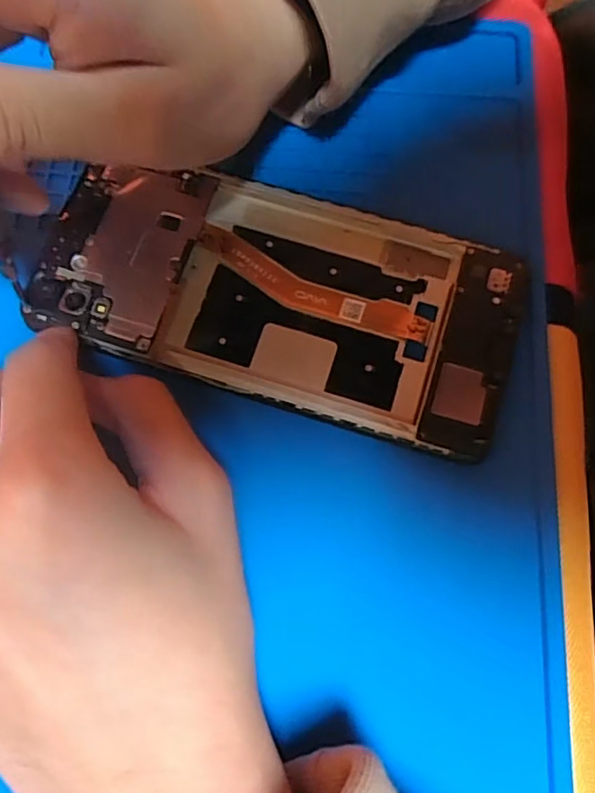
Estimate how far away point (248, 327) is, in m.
0.18
